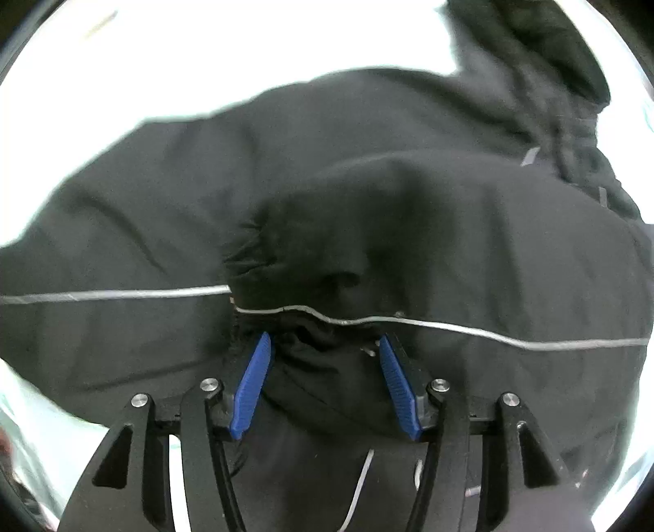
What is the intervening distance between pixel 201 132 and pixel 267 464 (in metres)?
0.211

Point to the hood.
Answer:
(544, 45)

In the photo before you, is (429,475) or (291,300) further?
(291,300)

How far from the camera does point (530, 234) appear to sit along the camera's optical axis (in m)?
0.113

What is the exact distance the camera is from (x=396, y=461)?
3.91 inches

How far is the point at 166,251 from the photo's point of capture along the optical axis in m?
0.125

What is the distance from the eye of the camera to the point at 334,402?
10.8 cm

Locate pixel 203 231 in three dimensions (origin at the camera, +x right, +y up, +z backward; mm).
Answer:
(-71, 24, -129)

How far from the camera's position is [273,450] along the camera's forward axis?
0.339 ft

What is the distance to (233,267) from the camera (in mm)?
120

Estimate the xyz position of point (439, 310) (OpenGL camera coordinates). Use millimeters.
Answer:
(54, -18, -112)

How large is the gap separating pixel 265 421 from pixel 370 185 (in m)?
0.129

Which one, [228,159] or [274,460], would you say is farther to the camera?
[228,159]

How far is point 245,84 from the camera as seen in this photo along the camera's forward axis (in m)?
0.168

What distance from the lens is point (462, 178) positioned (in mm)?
114

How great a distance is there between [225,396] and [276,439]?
59 mm

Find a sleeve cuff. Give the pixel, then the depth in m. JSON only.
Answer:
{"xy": [303, 278], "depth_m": 0.117}

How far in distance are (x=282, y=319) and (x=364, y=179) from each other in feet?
0.259
